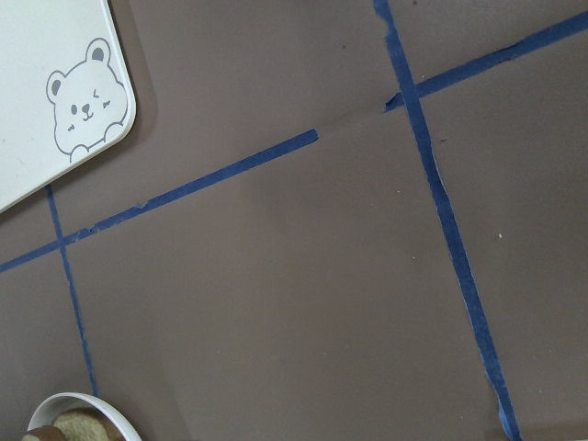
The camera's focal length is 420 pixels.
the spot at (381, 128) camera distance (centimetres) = 30.3
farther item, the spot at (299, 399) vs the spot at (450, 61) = spot at (299, 399)
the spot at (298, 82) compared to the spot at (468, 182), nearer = spot at (468, 182)
